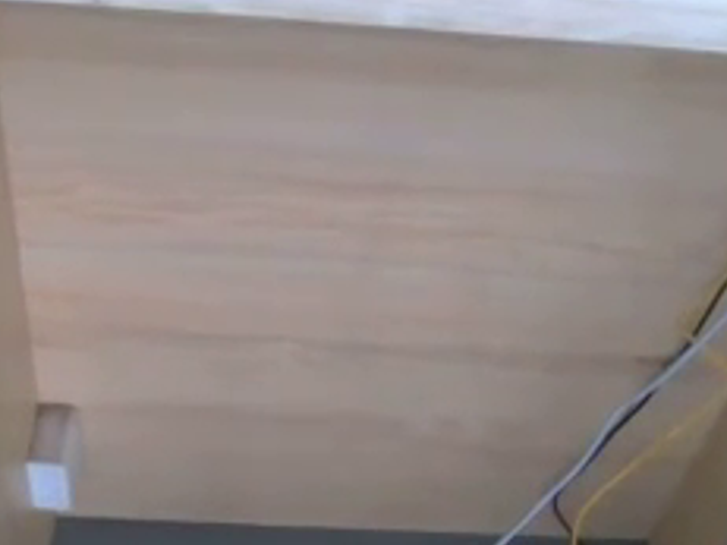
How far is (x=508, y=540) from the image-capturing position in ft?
4.052

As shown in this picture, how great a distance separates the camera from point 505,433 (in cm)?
113.8

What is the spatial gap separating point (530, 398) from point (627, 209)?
246mm

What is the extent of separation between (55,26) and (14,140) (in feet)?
0.361

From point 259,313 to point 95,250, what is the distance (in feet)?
0.545

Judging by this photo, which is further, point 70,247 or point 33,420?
point 33,420

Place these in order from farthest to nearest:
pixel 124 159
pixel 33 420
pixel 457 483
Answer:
pixel 457 483, pixel 33 420, pixel 124 159

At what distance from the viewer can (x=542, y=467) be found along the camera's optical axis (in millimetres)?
1179

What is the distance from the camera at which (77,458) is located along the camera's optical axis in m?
1.061

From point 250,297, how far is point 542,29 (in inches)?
27.85

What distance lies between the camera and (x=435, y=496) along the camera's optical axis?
120.2cm

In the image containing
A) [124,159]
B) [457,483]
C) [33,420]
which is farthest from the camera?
[457,483]

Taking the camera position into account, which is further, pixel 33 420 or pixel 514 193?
pixel 33 420

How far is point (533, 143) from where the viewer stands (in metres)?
0.901

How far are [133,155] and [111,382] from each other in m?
0.275

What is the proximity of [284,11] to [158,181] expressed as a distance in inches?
24.47

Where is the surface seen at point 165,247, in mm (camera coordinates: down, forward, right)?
(-19, 940, -177)

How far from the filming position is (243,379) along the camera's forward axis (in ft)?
3.458

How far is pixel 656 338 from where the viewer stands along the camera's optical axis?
1058 mm

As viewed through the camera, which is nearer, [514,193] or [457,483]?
[514,193]

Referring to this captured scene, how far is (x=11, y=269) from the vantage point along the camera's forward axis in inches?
35.12

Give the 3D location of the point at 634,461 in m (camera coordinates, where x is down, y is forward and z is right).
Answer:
(0.211, 1.163, 0.295)

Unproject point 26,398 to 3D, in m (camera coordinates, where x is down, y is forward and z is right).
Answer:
(0.125, 0.993, -0.325)
